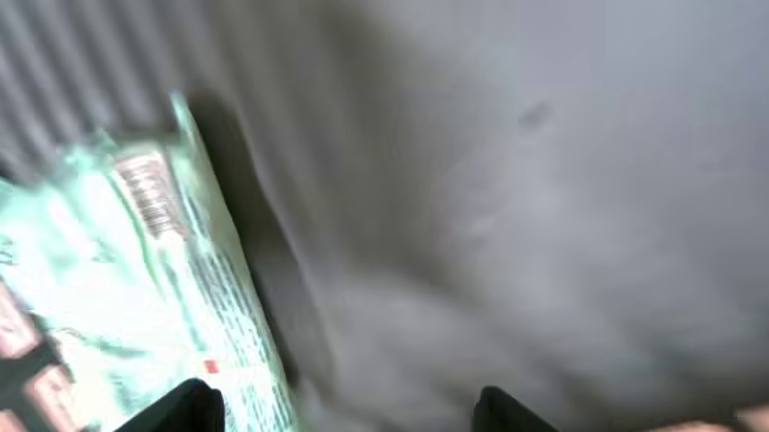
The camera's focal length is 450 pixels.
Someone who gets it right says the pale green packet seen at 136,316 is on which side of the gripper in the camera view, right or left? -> Left
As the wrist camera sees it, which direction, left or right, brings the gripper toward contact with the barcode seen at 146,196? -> Left
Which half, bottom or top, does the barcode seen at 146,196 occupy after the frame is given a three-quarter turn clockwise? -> Bottom
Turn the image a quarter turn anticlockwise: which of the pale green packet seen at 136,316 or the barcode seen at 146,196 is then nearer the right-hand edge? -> The pale green packet
